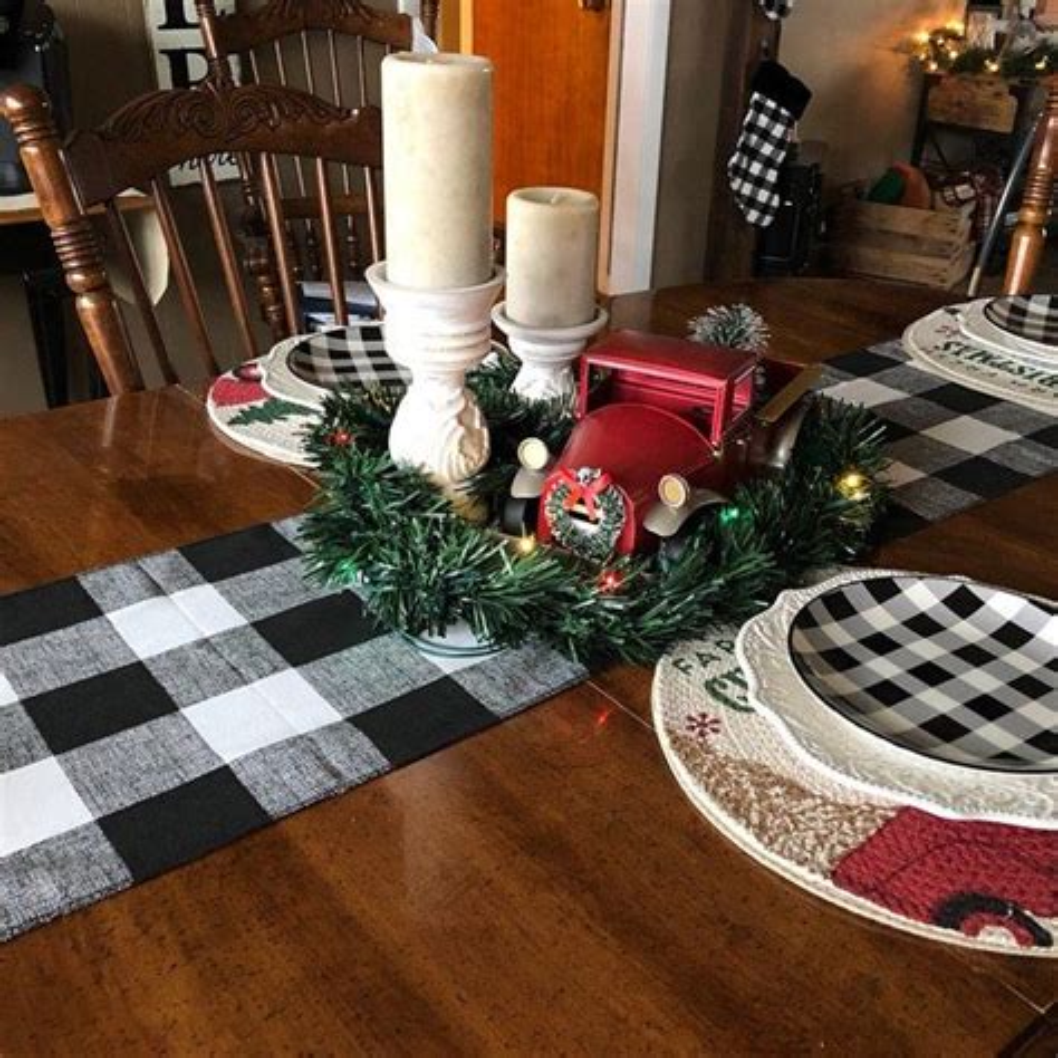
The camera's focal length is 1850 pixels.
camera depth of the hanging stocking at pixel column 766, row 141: 4.63 m.
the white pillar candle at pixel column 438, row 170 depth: 1.31 m.
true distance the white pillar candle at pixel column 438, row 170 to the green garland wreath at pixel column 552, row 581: 0.30 m.
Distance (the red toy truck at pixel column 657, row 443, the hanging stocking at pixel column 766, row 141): 3.38 m.
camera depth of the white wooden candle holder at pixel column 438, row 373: 1.39 m.
